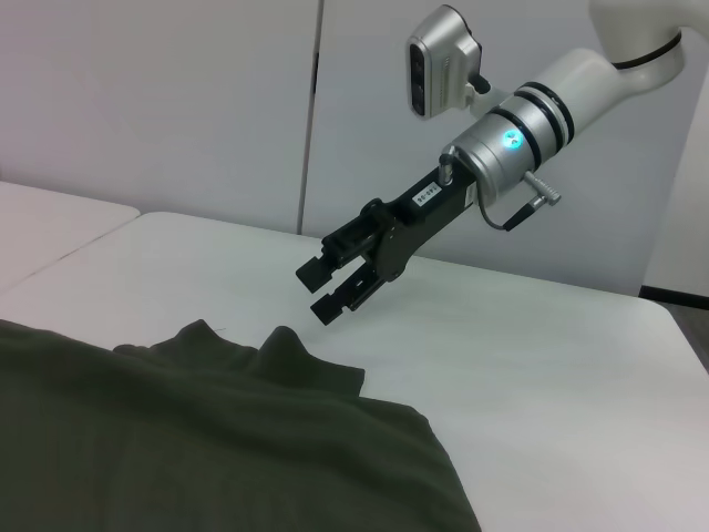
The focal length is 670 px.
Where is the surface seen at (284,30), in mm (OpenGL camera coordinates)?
(-67, 254, -718)

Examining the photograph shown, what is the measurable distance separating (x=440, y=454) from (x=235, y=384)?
0.465ft

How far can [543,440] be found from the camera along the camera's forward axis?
17.66 inches

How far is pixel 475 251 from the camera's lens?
0.76 meters

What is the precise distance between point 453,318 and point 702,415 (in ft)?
0.69

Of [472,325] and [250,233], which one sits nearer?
[472,325]

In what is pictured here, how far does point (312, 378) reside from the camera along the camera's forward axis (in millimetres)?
467

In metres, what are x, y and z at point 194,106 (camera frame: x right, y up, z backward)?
(-0.173, 0.185, -0.768)

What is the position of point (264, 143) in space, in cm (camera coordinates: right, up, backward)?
(-9.4, 14.3, -76.4)

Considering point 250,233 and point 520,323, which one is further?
point 250,233

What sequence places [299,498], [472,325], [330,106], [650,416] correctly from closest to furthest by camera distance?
[299,498]
[650,416]
[472,325]
[330,106]

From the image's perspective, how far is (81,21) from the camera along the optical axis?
2.516ft

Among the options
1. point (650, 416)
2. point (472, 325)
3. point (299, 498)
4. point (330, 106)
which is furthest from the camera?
point (330, 106)

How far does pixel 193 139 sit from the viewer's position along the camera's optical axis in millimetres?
781

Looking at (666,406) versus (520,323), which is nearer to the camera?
(666,406)

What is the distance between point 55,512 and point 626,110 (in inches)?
23.96

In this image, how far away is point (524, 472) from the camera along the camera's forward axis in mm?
414

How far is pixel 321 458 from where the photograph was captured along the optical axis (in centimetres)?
38.8

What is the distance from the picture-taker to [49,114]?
0.81 metres

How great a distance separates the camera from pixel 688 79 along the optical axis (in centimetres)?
66.0

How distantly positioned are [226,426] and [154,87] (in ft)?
1.62

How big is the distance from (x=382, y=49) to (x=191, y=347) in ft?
1.26

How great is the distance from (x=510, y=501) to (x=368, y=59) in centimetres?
48.1
